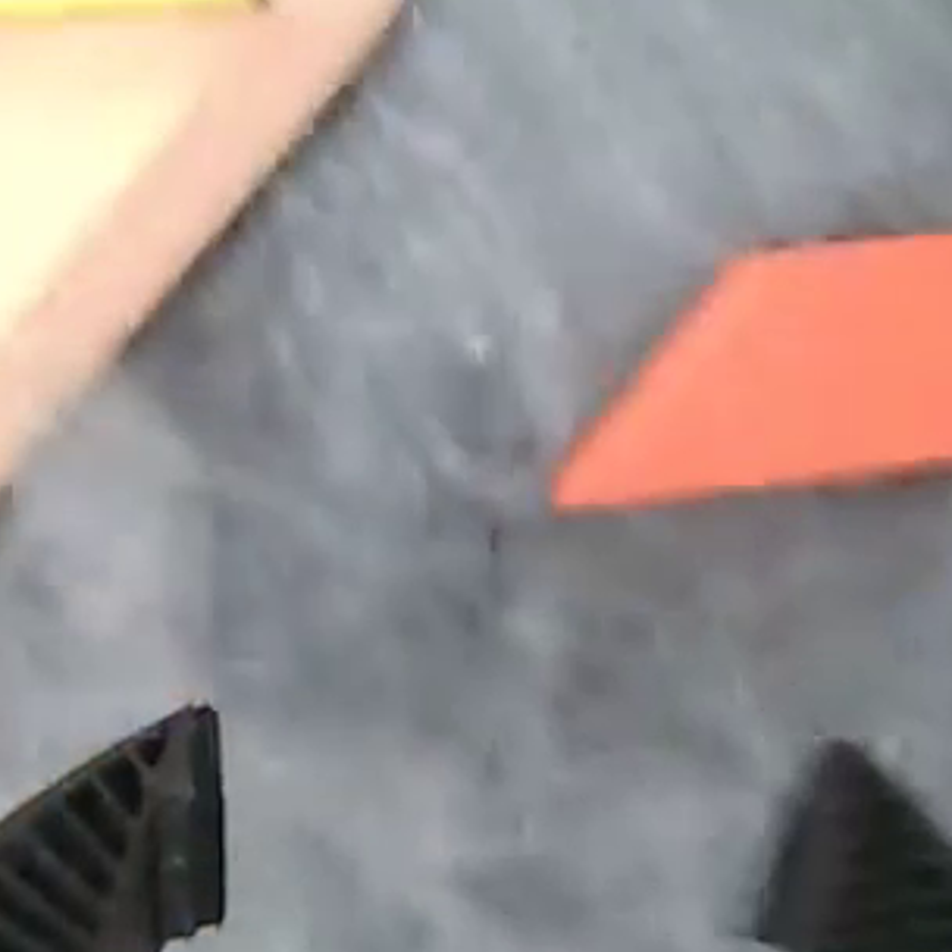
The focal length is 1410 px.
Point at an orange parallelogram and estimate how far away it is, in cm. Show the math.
Pixel: (865, 352)
Endpoints: (847, 238), (874, 477)
Size in the image = √((874 - 847)² + (477 - 238)²) = 241 px
Real size ≈ 2.7 cm
Distance = focal length · real size / size in the image = 1410 · 2.7 / 241 = 15.8 cm
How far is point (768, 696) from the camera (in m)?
0.171
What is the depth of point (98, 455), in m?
0.161
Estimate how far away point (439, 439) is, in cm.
16.3
